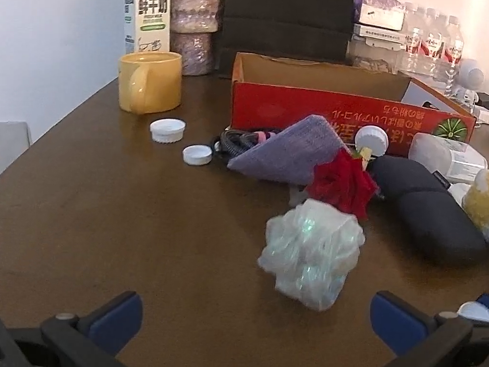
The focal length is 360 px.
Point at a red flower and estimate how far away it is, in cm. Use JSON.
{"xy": [341, 183], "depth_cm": 27.0}
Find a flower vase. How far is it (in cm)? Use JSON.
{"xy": [194, 17], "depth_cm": 63.4}
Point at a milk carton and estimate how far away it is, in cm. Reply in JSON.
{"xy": [146, 10], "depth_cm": 57.7}
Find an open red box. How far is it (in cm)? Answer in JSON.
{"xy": [348, 110], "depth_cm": 40.9}
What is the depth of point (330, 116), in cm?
41.4
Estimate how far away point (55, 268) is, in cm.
22.3
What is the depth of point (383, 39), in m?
0.629
